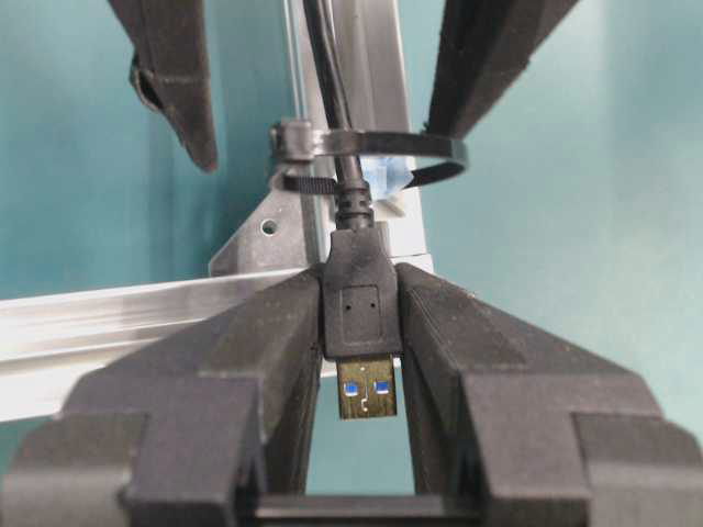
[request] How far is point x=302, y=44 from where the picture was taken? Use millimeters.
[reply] 203 mm
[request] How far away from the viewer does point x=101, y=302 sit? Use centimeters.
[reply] 17.8 cm
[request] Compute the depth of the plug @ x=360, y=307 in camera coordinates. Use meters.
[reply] 0.129 m
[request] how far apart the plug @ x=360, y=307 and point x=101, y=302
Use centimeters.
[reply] 8.1 cm
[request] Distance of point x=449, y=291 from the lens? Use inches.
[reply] 4.8 in
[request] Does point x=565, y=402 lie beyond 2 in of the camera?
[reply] yes
